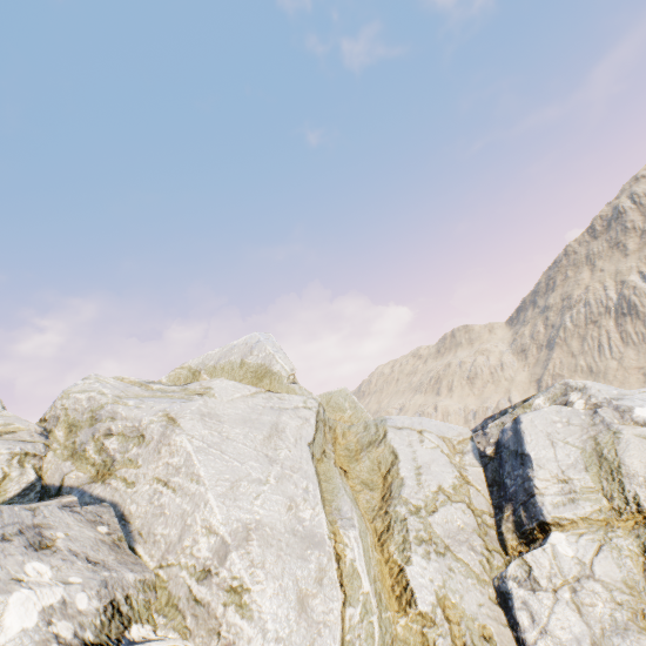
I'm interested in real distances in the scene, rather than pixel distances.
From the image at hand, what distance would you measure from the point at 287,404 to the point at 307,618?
212 inches

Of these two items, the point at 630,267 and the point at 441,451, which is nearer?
the point at 441,451

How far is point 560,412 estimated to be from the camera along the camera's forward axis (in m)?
9.94

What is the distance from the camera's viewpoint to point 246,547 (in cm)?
635

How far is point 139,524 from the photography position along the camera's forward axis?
23.1 ft

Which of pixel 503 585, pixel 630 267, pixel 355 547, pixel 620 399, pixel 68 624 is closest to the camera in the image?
pixel 68 624

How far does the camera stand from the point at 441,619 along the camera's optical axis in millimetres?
6804

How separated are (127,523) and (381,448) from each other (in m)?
6.65

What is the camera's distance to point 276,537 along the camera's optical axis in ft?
22.1

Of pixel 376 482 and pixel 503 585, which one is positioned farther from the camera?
pixel 376 482

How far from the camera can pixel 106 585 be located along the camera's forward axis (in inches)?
231

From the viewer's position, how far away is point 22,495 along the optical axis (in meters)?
8.22

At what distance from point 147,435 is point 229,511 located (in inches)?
112

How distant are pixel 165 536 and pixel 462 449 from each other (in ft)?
29.0

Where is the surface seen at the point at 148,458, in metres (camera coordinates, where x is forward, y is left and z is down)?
(7.98, 3.69, 2.86)

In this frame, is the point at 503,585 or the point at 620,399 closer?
the point at 503,585

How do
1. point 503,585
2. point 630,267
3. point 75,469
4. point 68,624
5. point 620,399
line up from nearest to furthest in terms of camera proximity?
1. point 68,624
2. point 503,585
3. point 75,469
4. point 620,399
5. point 630,267

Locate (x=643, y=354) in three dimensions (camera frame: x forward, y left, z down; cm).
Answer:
(5428, -4572, 447)

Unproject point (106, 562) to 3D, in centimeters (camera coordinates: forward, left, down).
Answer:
(630, 359, 396)

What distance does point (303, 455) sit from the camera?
9024mm

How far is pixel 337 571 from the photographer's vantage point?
664 centimetres

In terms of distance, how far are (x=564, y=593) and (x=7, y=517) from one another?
9.73 meters

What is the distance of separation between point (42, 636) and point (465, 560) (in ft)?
24.6
